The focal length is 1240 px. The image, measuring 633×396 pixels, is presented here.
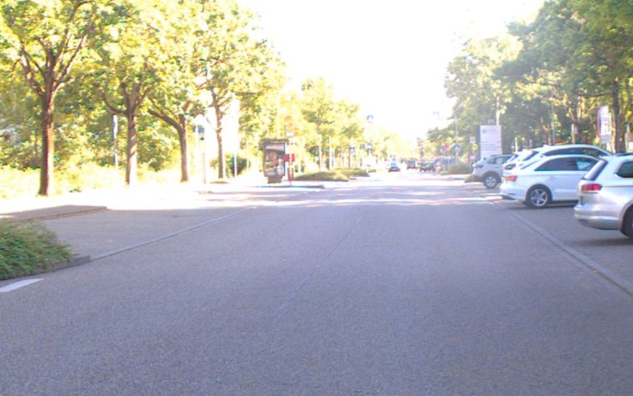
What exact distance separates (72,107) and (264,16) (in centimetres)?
1948

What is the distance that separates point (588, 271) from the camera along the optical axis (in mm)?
16413

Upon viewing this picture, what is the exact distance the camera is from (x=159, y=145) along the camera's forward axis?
70.8 meters

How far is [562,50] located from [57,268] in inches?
1360

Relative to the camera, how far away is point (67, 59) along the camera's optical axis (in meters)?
42.8

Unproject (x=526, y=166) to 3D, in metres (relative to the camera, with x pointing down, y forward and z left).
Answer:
(-0.84, 34.32, -5.84)

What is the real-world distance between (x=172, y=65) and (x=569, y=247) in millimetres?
26933

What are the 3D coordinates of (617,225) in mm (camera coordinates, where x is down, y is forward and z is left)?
(434, 20469, -4977)

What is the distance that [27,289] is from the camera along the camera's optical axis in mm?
15047

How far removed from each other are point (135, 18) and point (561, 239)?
1898 cm

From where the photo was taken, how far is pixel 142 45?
43.4 meters

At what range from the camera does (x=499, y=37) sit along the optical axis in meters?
75.3

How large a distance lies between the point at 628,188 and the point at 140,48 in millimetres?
25348

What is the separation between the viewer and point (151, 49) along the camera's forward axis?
4394 cm

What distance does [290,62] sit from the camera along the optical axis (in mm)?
75293

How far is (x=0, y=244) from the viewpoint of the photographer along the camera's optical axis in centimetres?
1688

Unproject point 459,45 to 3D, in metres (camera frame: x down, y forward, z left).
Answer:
(-9.04, 76.48, -8.89)
